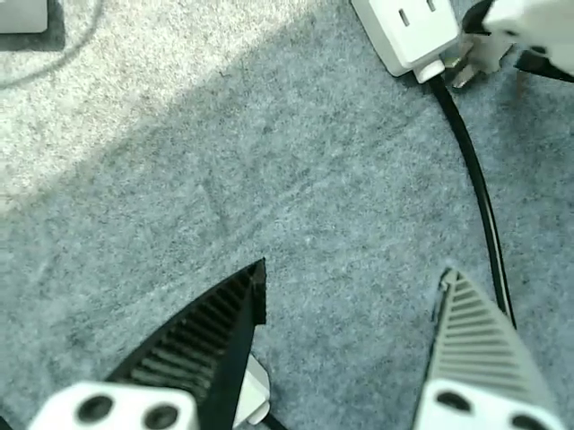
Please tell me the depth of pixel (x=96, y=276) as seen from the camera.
approximately 7.1 in
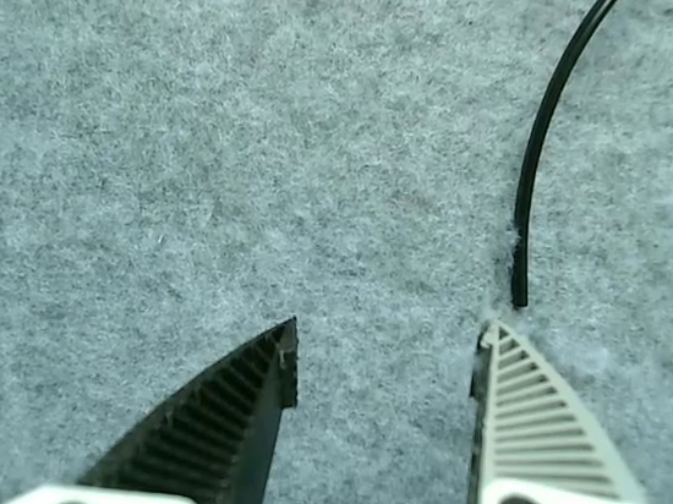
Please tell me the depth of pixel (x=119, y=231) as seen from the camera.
approximately 6.5 in
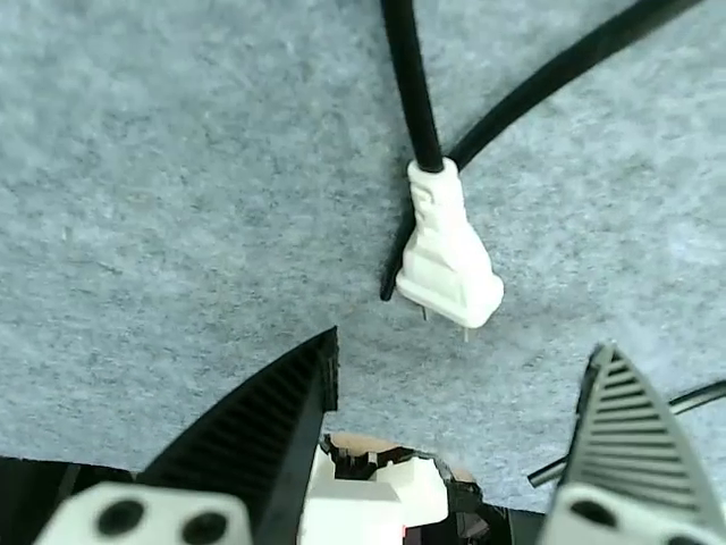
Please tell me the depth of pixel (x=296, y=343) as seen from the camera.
approximately 6.5 in
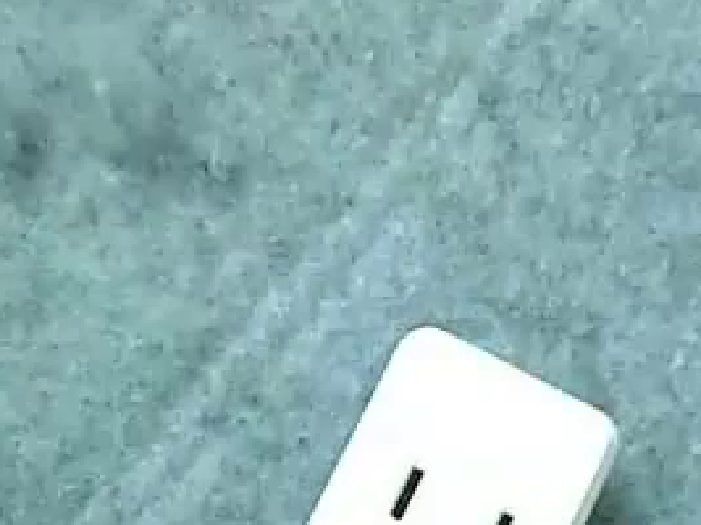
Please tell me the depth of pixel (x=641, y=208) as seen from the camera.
approximately 7.0 in
